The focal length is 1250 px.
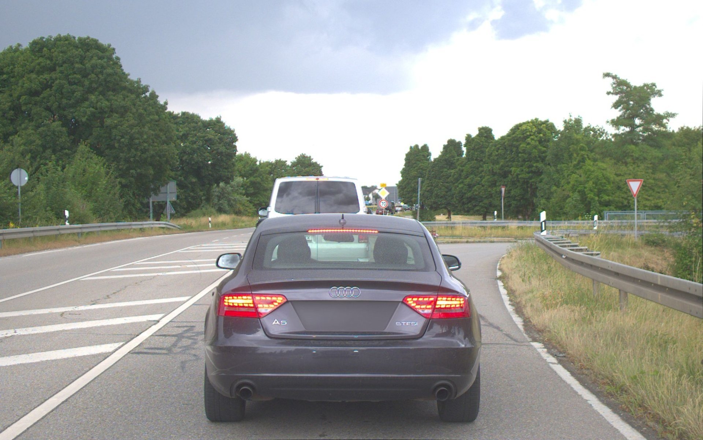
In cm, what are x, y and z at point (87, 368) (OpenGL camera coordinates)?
(-233, -136, -1119)

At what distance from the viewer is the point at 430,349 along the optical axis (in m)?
7.48

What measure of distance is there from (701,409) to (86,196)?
162 ft

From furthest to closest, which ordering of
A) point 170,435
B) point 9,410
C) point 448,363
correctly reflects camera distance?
1. point 9,410
2. point 170,435
3. point 448,363

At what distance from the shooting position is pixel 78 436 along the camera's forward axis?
7985 millimetres

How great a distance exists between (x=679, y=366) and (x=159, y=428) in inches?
164

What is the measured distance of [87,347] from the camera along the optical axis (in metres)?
12.8

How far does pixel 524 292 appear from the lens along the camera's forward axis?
2039 centimetres

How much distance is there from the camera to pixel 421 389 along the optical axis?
743 centimetres

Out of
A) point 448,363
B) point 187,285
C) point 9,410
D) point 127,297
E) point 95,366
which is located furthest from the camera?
point 187,285

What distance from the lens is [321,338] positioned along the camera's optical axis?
7470mm

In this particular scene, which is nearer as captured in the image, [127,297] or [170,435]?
[170,435]

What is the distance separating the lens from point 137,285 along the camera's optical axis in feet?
72.7

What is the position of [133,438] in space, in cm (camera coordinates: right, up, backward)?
(-136, -140, -795)

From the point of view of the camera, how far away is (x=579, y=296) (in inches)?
660

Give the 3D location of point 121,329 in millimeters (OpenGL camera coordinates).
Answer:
(-2678, -1324, -14715)

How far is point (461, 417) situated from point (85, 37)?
74.3 metres

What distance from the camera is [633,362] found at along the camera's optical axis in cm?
1026

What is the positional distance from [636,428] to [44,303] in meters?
11.7

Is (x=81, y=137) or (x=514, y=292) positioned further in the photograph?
(x=81, y=137)

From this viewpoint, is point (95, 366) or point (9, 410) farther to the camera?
point (95, 366)

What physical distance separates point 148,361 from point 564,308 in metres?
5.79

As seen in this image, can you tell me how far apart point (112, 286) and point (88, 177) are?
42.3 metres
